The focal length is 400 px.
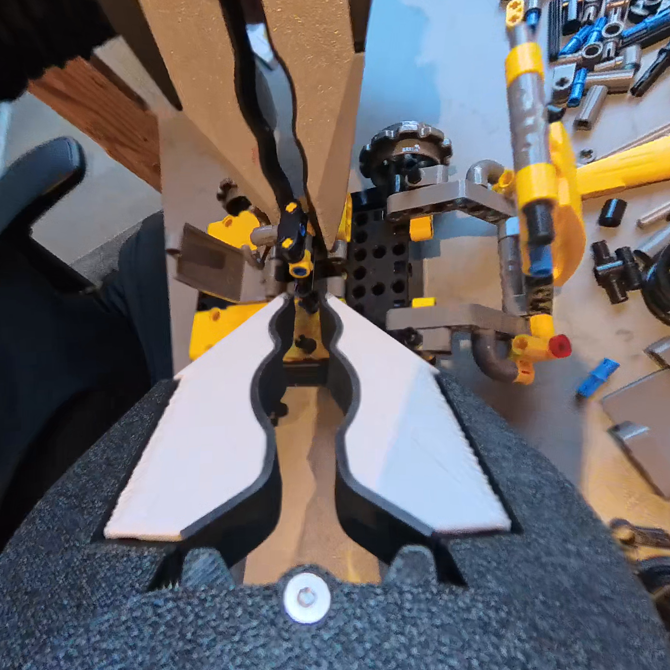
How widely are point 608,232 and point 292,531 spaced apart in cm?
17.9

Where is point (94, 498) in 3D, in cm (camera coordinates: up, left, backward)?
(-2.8, 4.1, -6.5)

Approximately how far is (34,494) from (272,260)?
0.776 feet

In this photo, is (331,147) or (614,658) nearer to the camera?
(614,658)

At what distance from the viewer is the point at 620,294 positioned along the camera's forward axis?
0.151 m

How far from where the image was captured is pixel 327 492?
6.99 inches

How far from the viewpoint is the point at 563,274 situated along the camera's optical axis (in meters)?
0.120

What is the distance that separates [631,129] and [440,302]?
9.9 cm

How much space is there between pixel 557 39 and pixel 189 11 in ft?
0.529

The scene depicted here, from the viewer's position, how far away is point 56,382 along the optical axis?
0.281m

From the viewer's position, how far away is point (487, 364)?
14.0 cm

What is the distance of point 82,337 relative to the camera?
324 millimetres

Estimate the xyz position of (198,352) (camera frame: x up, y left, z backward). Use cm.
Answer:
(-0.8, 6.1, -17.4)

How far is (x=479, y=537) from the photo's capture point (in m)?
0.065

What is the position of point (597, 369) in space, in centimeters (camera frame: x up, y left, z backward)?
(-1.3, -9.1, -14.8)

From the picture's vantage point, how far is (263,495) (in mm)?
69

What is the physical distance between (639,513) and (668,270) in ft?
0.265

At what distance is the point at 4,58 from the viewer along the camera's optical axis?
0.878 ft

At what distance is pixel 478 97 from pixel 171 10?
0.144m
